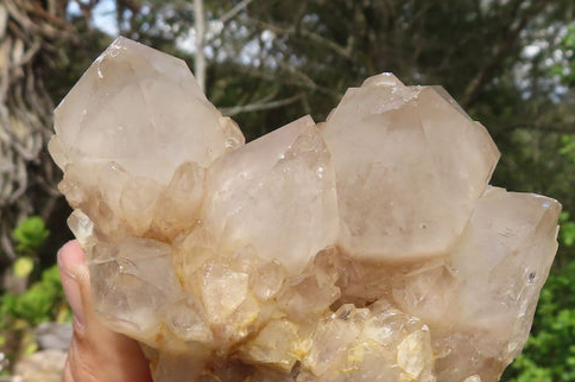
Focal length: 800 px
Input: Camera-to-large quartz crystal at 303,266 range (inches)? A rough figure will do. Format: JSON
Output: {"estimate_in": 8}
